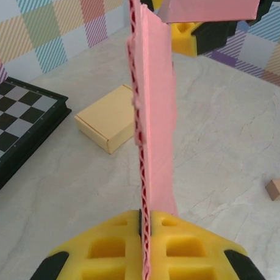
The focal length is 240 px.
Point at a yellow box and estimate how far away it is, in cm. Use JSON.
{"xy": [107, 117], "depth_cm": 50.6}
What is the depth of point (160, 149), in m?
0.109
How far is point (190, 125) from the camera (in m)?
0.556
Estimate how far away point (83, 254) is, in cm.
6.1
